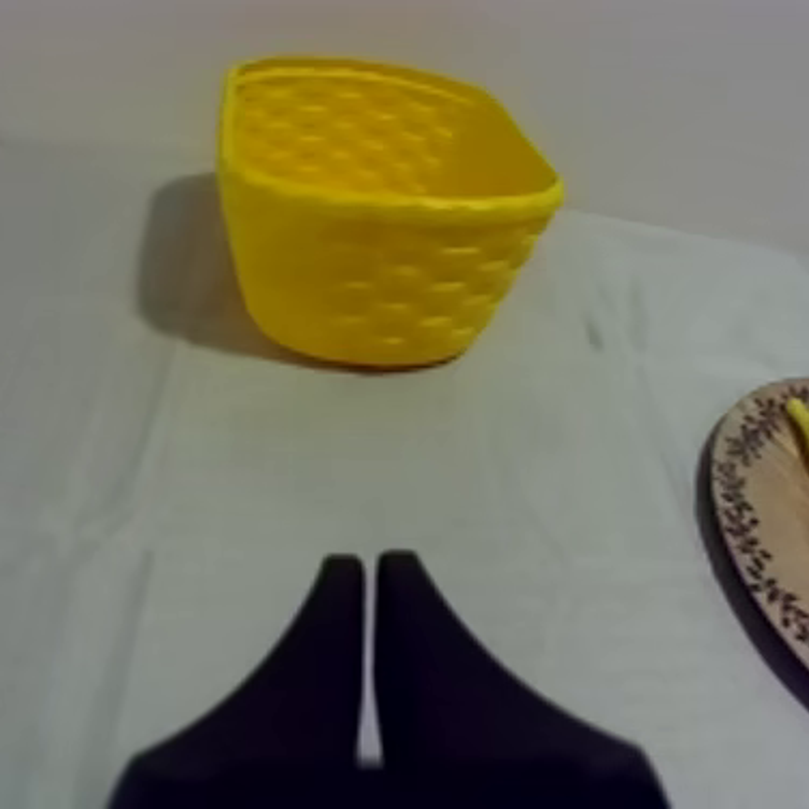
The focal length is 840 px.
width across the yellow basket at (401, 263) ... 0.166m
camera depth of the yellow basket at (401, 263) ... 0.415m
